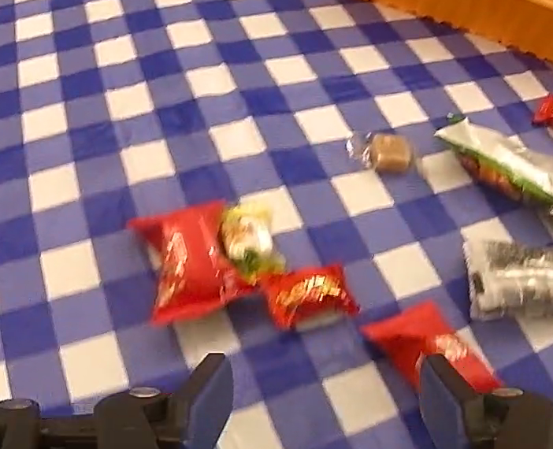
Between the surface at (x=421, y=24) and the surface at (x=16, y=388), which is further from where the shot was taken?

surface at (x=421, y=24)

Quick one: depth of the surface at (x=241, y=349)? Report lengths in centimetres. Just the number.

26.9

Who's closer to the camera, the surface at (x=125, y=33) or the surface at (x=99, y=356)?

surface at (x=99, y=356)

